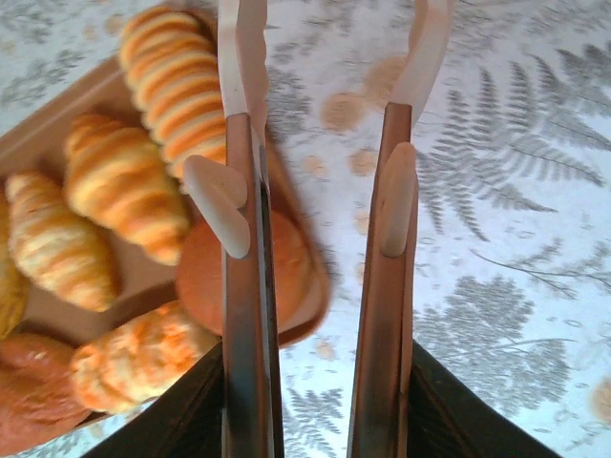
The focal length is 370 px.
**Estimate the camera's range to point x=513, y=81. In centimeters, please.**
23.1 cm.

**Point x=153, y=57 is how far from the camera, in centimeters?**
25.7 cm.

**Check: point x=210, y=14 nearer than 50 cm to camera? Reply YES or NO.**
YES.

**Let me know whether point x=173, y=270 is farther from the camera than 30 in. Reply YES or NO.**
NO.

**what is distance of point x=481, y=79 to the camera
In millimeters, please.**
236 mm.

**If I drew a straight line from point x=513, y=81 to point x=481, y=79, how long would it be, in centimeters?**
1.9 cm.

